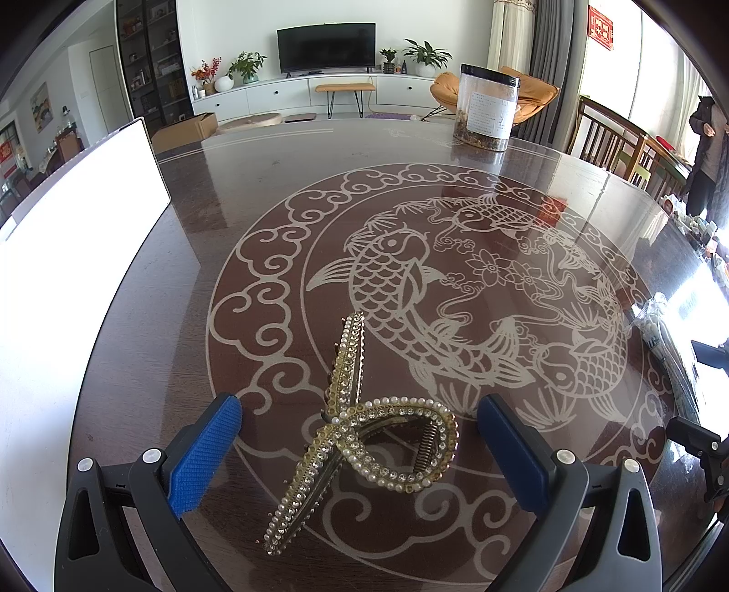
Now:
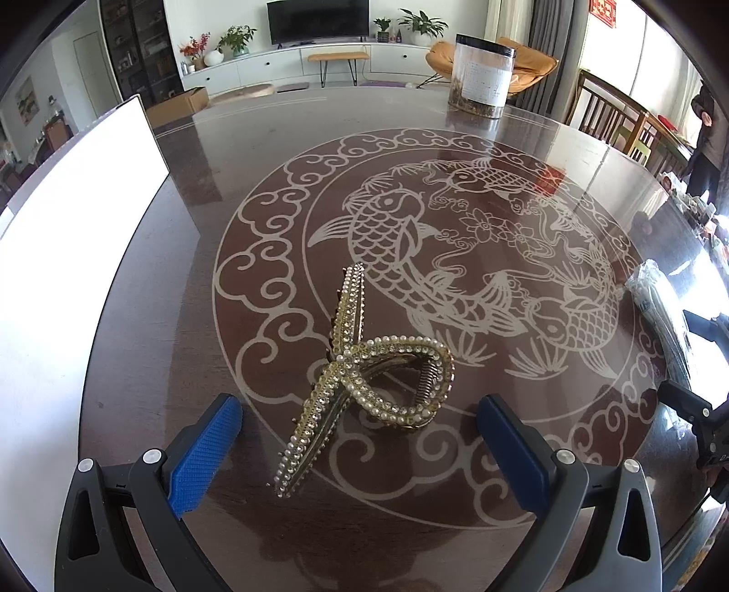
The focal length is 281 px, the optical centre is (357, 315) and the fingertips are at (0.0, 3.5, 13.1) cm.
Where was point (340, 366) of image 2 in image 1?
[335, 429]
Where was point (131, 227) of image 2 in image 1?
[130, 256]
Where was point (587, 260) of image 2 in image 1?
[595, 299]
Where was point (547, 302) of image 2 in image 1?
[556, 348]
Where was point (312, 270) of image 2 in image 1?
[310, 316]
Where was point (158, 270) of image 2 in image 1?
[154, 305]
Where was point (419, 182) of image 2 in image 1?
[424, 222]
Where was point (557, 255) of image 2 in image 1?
[565, 296]
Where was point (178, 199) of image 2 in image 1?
[178, 230]
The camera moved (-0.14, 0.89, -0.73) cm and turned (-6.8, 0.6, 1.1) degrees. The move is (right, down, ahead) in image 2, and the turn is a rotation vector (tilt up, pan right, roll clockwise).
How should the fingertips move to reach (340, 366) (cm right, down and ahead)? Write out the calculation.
Match in image 1: (335, 429)
Lens distortion: too large to triangulate
Depth by eye ≈ 9.5 cm
Right of the camera = (x − centre x) × depth / focal length = (340 − 357) × 9.5 / 281 = -0.6 cm
Down from the camera = (y − centre y) × depth / focal length = (366 − 315) × 9.5 / 281 = 1.7 cm
Offset = (right, down, depth) − fingertips = (-0.6, 1.7, 9.5) − (0.0, 3.5, 13.1) = (-0.6, -1.8, -3.6) cm
Between the fingers? no
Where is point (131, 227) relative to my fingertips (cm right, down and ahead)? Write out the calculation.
Match in image 1: (130, 256)
Lens distortion: too large to triangulate
Depth by eye ≈ 17.0 cm
Right of the camera ≈ -18.9 cm
Down from the camera ≈ -7.4 cm
Offset = (right, down, depth) − fingertips = (-18.9, -7.4, 17.0) − (0.0, 3.5, 13.1) = (-18.9, -10.9, 3.9) cm
Between the fingers? no
